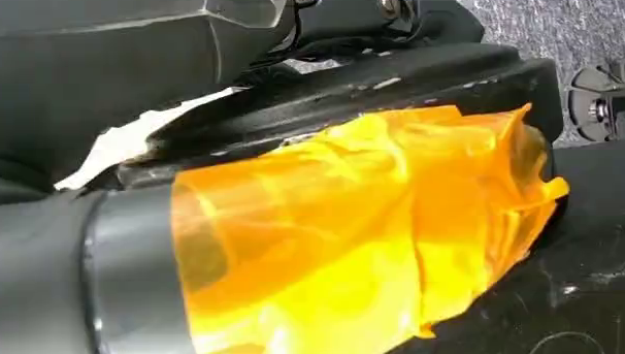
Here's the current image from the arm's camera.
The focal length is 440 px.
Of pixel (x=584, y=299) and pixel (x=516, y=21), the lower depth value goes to pixel (x=584, y=299).
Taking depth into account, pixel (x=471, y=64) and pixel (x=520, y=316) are 2 in apart.
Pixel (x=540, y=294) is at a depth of 4 in.
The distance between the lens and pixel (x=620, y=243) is 4 in.
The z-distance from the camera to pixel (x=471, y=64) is 4 in.
